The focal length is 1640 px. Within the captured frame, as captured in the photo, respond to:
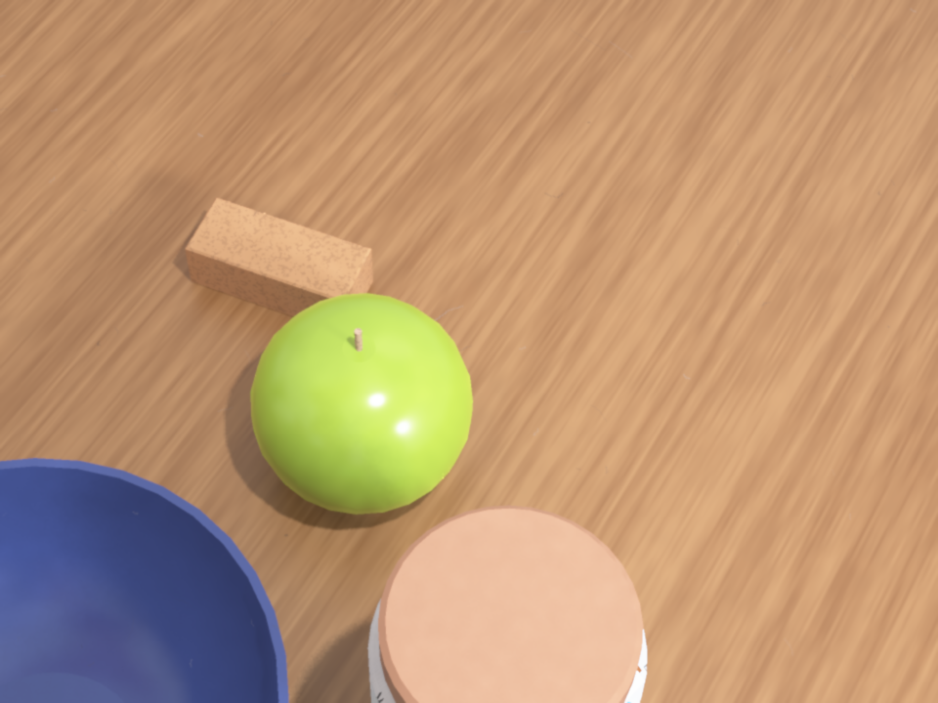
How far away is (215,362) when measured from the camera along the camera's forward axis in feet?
2.044

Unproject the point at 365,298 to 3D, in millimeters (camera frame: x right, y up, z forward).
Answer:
(-35, 18, 563)

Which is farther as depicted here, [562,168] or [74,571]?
[562,168]

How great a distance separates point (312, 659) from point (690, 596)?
0.438ft

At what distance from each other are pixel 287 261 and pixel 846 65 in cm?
26.7

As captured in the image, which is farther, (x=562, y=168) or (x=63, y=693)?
(x=562, y=168)

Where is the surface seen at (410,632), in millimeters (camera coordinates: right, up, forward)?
(-15, -75, 437)

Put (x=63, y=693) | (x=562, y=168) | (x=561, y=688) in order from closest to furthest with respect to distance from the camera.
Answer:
(x=561, y=688) < (x=63, y=693) < (x=562, y=168)

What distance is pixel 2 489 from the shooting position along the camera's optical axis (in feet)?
1.747

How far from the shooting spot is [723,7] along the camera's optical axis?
0.731 m

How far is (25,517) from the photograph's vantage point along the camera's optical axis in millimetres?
541

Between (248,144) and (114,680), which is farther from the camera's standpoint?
(248,144)

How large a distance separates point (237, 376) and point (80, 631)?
11.6 centimetres

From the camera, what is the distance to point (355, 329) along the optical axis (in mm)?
535

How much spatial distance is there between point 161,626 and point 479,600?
150 millimetres

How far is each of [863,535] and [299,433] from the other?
208 millimetres

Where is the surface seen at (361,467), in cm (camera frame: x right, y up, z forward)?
(-3.6, -3.8, 54.1)

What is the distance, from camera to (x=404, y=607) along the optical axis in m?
0.441

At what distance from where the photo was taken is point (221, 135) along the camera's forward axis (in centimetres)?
68.4

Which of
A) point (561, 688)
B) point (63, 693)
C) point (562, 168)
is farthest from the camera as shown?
point (562, 168)

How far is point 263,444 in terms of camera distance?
21.95 inches

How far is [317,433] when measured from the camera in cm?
53.9

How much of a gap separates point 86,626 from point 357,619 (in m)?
0.091
